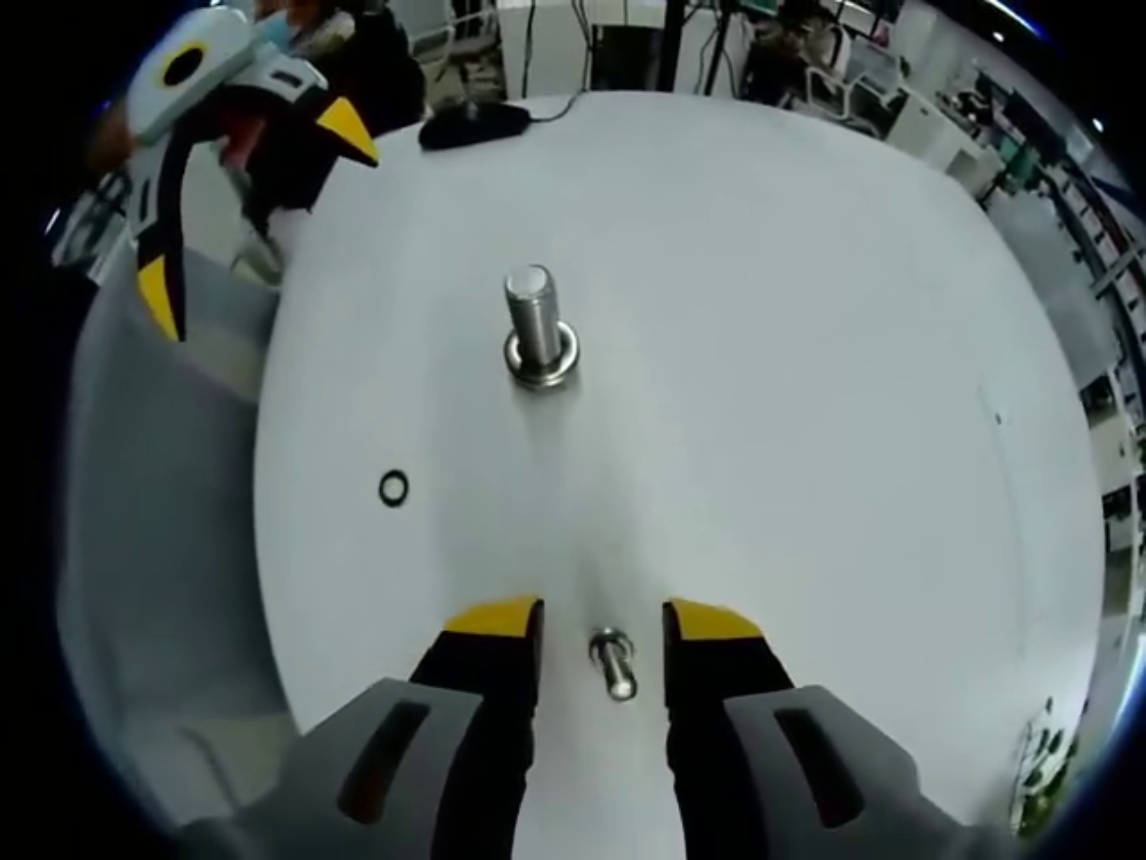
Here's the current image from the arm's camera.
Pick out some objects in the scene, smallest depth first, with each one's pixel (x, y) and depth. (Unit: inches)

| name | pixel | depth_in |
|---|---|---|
| metal washer | [613, 635] | 6.0 |
| large silver bolt | [541, 350] | 6.4 |
| metal washer | [552, 377] | 6.9 |

